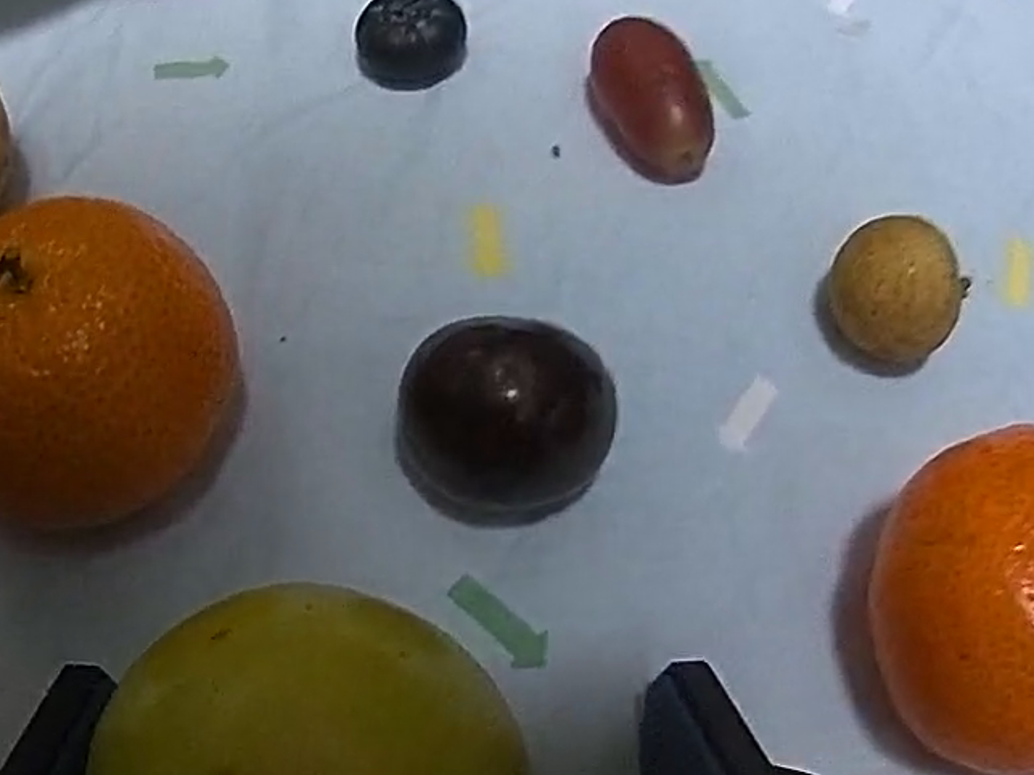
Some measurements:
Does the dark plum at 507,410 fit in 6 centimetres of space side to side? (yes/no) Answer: Yes
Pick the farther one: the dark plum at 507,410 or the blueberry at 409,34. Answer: The blueberry
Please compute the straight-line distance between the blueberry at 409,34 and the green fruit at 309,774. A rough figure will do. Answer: Approximately 14 centimetres
